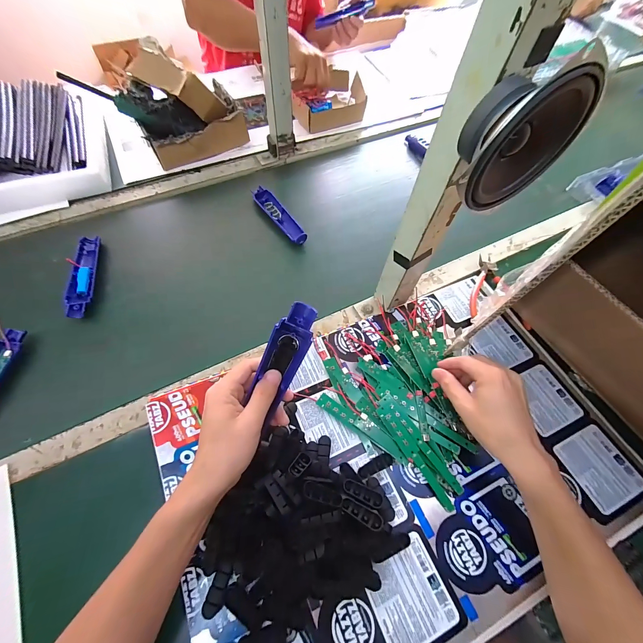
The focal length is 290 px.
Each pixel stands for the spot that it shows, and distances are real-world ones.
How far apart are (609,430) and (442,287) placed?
0.973 feet

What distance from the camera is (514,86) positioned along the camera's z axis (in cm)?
19.7

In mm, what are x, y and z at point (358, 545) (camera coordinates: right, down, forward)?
(40, 239, 313)

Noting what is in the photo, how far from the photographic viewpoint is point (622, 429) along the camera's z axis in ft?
1.34

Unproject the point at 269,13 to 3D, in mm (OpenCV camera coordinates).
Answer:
(-83, -489, 466)

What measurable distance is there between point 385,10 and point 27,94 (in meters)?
2.41

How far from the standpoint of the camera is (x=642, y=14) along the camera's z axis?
1128 mm

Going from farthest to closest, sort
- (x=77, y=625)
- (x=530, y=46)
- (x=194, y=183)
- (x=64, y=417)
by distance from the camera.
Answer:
(x=194, y=183) > (x=64, y=417) > (x=77, y=625) > (x=530, y=46)

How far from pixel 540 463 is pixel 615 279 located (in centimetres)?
38.6

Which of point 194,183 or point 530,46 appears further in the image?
point 194,183

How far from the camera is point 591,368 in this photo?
40.7cm

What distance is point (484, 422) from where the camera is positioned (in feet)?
1.00

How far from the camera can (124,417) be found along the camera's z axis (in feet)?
1.30

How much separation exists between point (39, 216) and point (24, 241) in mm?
59

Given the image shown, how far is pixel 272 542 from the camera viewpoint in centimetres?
30.5

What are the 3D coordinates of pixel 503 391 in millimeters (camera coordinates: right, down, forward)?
(190, 73, 307)

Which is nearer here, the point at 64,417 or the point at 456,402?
the point at 456,402

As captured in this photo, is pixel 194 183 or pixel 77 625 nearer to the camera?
pixel 77 625

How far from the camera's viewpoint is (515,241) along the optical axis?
0.58m

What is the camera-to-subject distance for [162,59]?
0.58 meters

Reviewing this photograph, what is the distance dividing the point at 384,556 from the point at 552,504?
0.17 meters

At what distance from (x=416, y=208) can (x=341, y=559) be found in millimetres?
383

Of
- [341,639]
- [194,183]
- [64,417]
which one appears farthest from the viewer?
[194,183]
